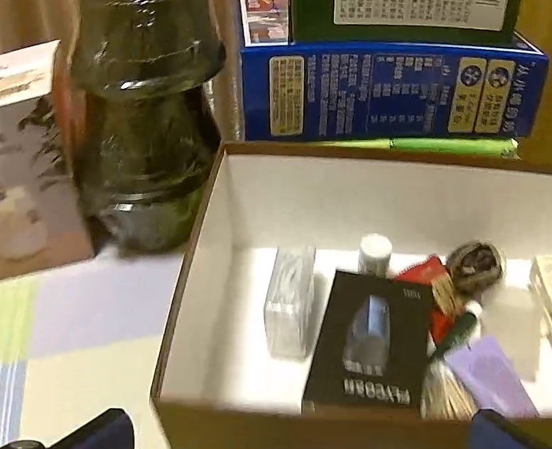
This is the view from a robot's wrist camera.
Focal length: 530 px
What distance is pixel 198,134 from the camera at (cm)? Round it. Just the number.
45
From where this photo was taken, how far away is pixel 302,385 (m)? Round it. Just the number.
0.38
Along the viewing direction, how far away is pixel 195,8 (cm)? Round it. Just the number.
37
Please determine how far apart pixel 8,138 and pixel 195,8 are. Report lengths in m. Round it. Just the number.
0.18
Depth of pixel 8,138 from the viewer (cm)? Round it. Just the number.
39
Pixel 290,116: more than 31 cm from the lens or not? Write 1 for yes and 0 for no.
1
